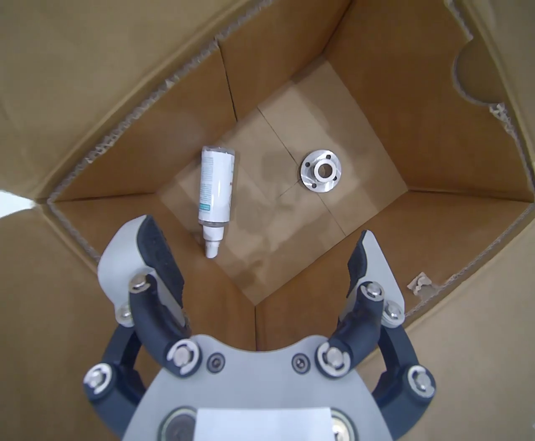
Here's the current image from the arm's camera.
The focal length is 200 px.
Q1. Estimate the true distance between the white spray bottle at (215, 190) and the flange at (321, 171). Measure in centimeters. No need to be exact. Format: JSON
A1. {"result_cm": 14}

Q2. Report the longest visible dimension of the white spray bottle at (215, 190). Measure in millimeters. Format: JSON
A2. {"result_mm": 141}

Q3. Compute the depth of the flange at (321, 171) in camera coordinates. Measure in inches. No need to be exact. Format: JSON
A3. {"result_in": 11}

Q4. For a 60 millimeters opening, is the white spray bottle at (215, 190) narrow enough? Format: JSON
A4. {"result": true}

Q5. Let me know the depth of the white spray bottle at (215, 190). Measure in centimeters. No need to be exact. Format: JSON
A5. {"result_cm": 24}

